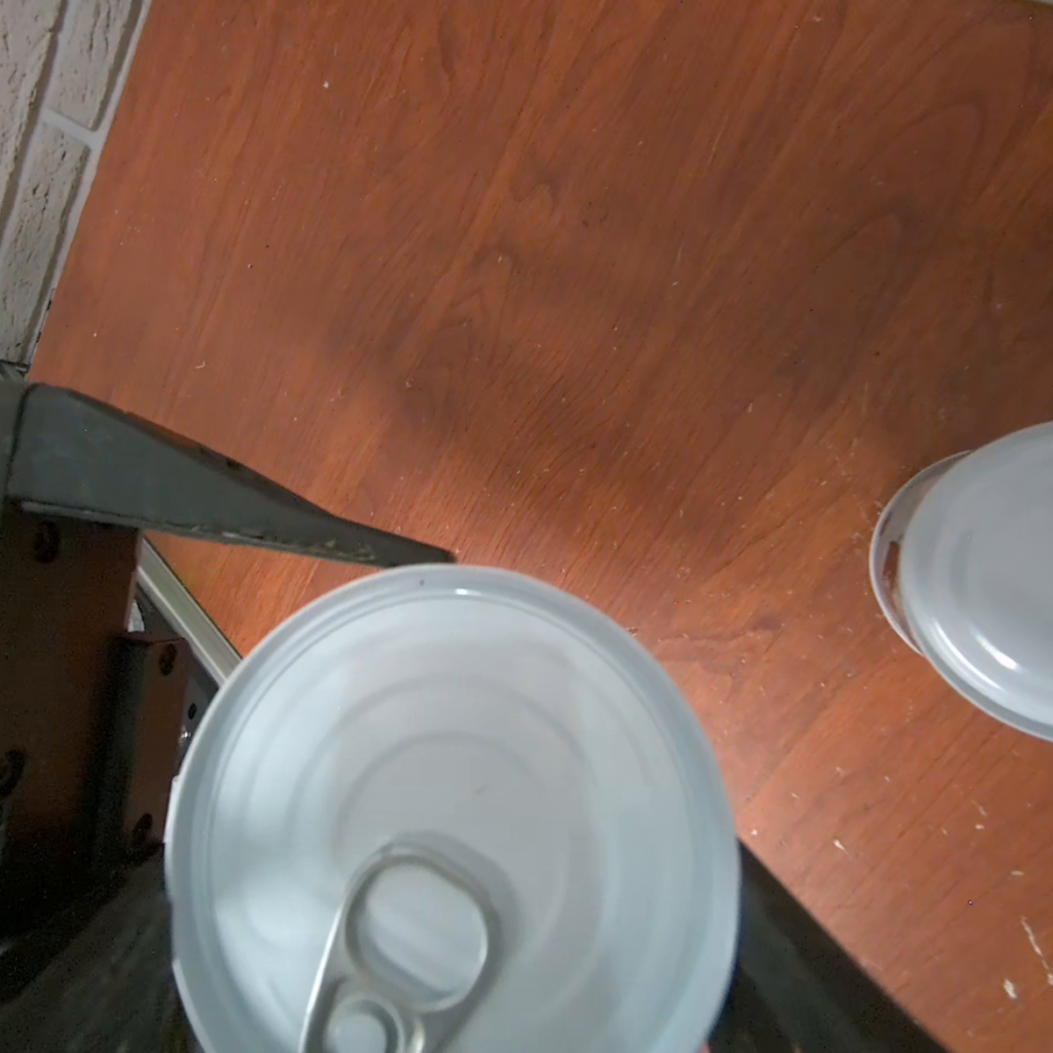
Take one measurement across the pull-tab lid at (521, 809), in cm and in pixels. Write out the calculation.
Real span ≈ 7.2 cm
Edge pixels: (172, 809), (728, 809)
Span in pixels = 728 − 172 = 556 px
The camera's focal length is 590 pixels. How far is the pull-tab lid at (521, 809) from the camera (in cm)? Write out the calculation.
Distance = focal length × real span ÷ span in pixels = 590 × 7.2 ÷ 556 = 7.6 cm
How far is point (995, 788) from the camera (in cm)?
19.7
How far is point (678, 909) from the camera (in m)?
0.074
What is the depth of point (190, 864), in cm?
7.9
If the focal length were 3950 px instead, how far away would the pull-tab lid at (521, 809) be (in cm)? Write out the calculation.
Distance = focal length × real span ÷ span in pixels = 3950 × 7.2 ÷ 556 = 51.2 cm
